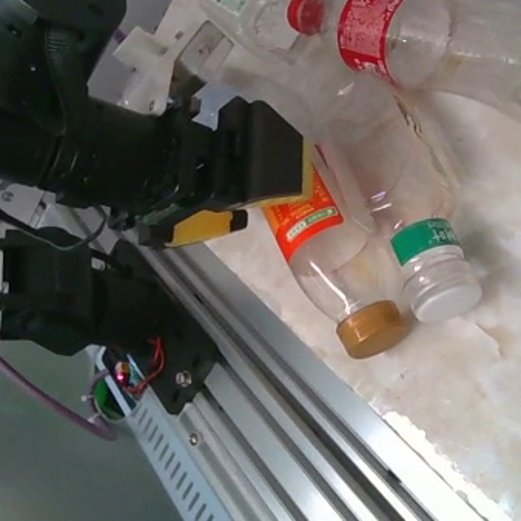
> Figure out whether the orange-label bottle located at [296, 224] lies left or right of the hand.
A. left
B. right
B
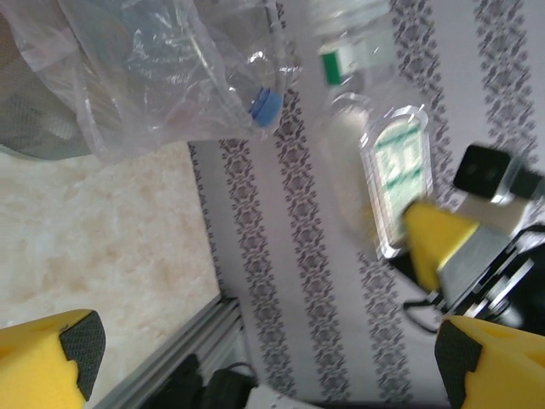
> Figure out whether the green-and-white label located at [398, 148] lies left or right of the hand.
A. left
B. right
B
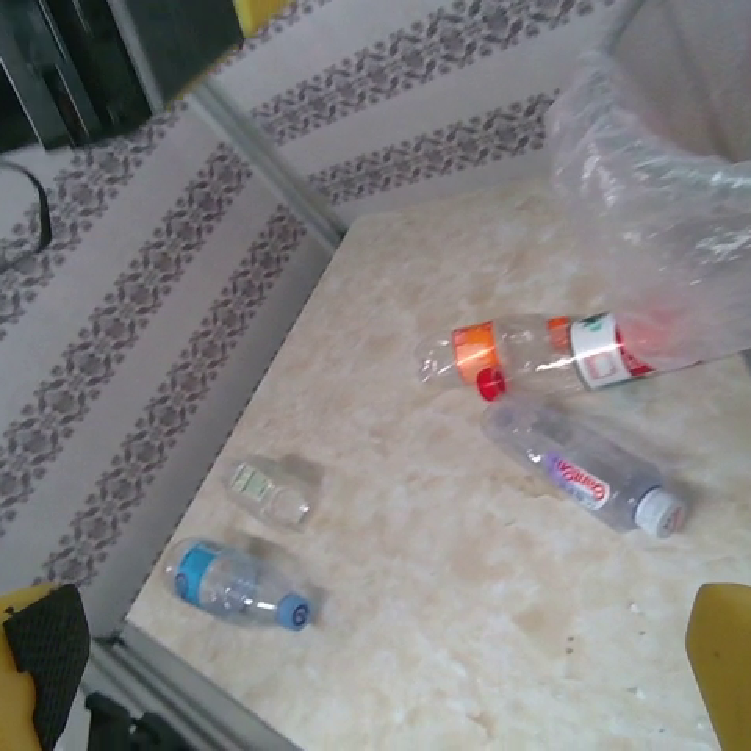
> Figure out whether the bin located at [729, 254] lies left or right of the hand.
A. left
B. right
B
